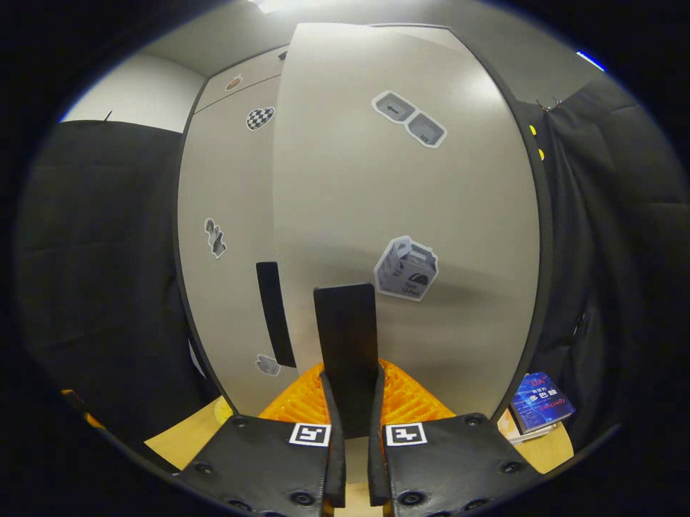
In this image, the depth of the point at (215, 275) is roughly 0.290 metres.
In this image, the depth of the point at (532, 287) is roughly 0.187 metres.
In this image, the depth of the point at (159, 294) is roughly 0.733 metres.
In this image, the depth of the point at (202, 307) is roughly 0.308 metres.
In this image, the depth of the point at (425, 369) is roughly 0.222 metres.
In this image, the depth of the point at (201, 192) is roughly 0.281 metres.
